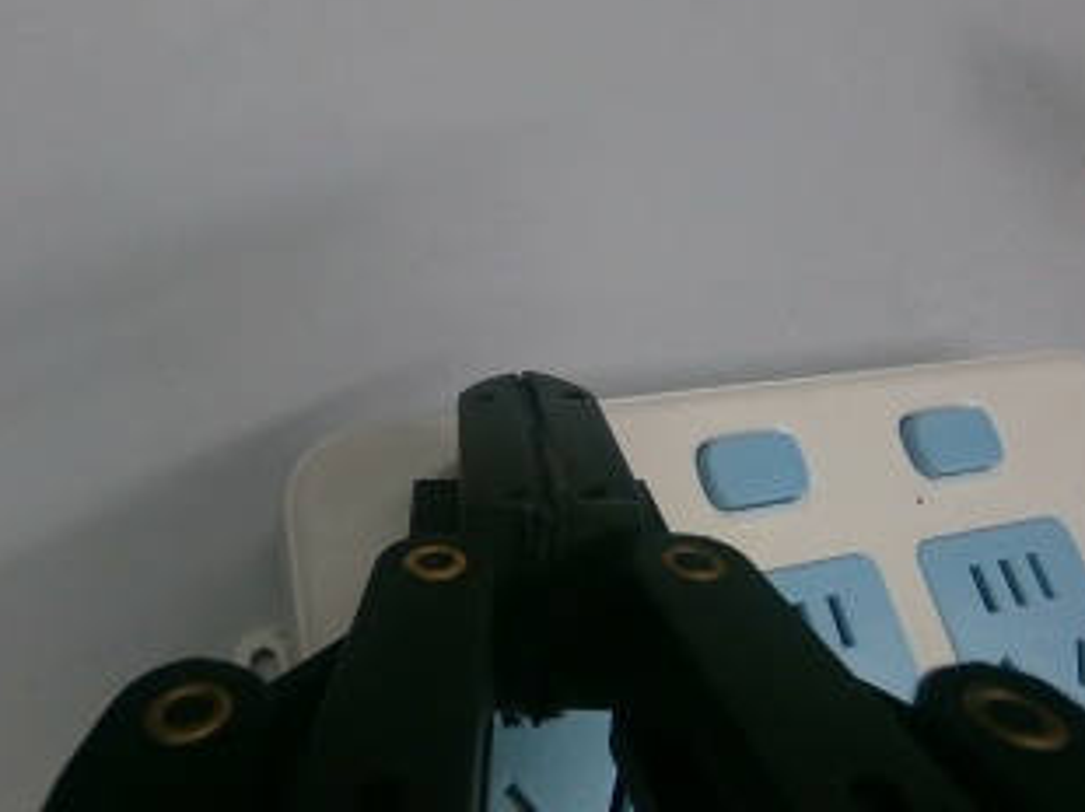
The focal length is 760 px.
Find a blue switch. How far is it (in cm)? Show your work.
Position in the image: (754, 470)
Edge pixels: (747, 436), (758, 505)
Apparent size = √((758 - 747)² + (505 - 436)²) = 70 px
Real size ≈ 1.1 cm
Depth = focal length · real size / apparent size = 760 · 1.1 / 70 = 11.9 cm
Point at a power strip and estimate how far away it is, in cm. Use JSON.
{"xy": [950, 502], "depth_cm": 13.0}
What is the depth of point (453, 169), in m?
0.171
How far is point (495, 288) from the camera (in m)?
0.162
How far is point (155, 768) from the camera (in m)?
0.052
